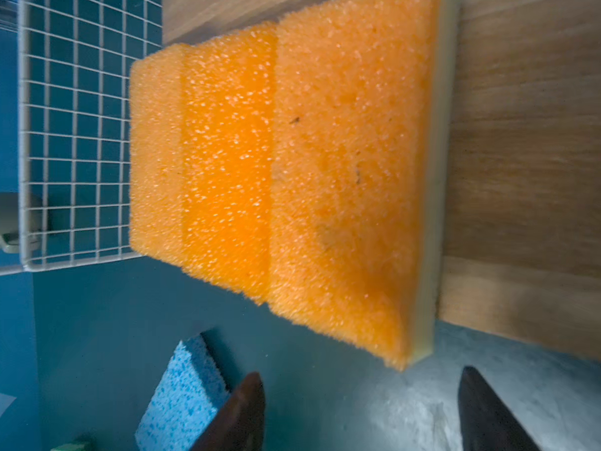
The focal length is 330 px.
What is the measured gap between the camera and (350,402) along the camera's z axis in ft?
0.552

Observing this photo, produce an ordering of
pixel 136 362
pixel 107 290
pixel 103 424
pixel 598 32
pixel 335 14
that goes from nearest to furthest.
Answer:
pixel 598 32 < pixel 335 14 < pixel 136 362 < pixel 107 290 < pixel 103 424

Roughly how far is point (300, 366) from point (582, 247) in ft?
0.481

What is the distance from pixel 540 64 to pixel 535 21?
12 mm

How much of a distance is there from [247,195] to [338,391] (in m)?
0.101

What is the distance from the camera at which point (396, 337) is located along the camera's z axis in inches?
4.24

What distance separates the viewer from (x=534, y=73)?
87 millimetres

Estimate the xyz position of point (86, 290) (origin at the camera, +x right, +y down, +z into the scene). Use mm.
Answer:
(-229, 63, 418)

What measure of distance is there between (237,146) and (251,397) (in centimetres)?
9.9

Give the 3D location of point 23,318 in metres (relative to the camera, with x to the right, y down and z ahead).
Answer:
(-0.418, 0.129, 0.609)

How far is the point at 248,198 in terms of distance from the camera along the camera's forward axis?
154 mm

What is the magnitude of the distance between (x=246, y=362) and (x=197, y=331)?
0.182 ft

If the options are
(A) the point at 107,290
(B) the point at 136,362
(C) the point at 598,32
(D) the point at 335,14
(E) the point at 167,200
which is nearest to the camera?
(C) the point at 598,32

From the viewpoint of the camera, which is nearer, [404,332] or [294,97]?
[404,332]

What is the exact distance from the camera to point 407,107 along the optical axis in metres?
0.095

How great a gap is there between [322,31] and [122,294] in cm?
31.6

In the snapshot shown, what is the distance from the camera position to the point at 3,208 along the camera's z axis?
0.469 m

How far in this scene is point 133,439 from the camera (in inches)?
13.89

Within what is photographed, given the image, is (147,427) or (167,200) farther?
(147,427)

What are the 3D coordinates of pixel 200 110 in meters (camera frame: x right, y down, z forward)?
(-0.049, -0.055, 0.175)

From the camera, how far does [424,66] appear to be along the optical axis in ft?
0.300

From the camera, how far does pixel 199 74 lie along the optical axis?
173mm

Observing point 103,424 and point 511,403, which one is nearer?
point 511,403
